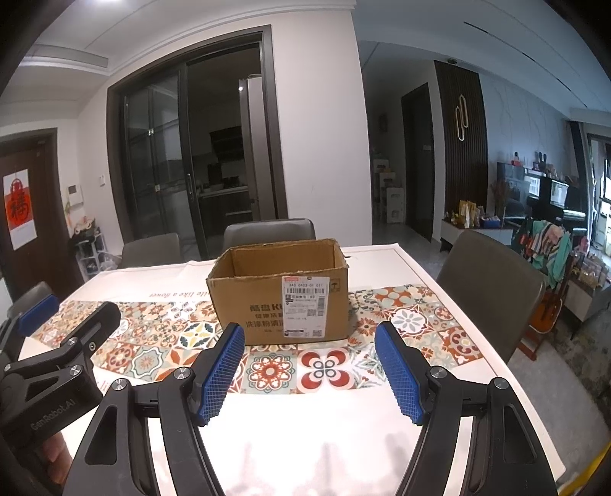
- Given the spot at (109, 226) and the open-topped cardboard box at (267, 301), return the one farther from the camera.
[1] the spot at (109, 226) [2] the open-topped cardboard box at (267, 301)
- [1]
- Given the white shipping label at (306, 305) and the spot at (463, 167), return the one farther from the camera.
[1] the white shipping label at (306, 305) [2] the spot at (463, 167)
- [2]
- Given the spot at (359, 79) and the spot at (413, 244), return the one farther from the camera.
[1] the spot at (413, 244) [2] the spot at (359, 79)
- [1]
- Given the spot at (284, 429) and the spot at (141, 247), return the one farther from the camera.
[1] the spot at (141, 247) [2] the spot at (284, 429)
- [1]
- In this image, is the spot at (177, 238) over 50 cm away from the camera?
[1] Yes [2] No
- [1]
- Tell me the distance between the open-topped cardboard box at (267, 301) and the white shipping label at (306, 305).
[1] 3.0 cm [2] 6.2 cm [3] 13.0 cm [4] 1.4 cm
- [2]
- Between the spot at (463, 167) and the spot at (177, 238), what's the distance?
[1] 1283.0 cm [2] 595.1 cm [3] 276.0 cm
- [3]
